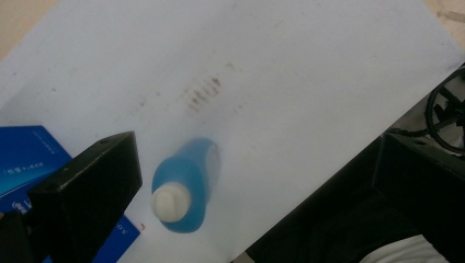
1. Tell me if the white cap at pixel (x=170, y=201) would slide into a 2 centimetres opening without touching the sides. Return a boolean.
false
2. How far into the scene is the blue bottle at pixel (x=186, y=172), counting from the camera, in centimeters? Tell me briefly.
22.7 centimetres, roughly.
3. From the camera, how far is the white cap at pixel (x=170, y=201), in centimeters? Tell me briefly.
Somewhere near 19.7 centimetres.
